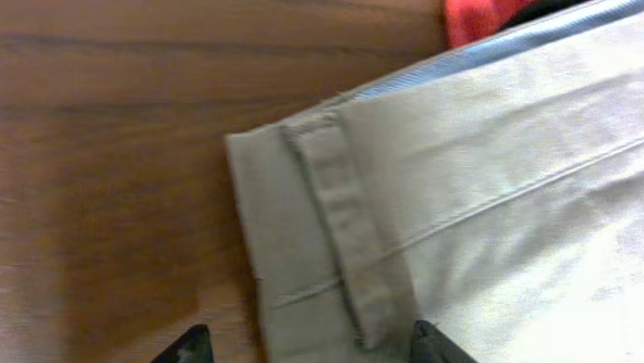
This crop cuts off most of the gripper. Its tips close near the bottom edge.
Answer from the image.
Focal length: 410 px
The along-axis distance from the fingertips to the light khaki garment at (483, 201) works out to 2.4 cm.
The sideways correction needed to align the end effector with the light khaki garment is 4.5 cm to the right.
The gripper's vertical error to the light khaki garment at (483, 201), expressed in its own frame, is 2.9 cm up.
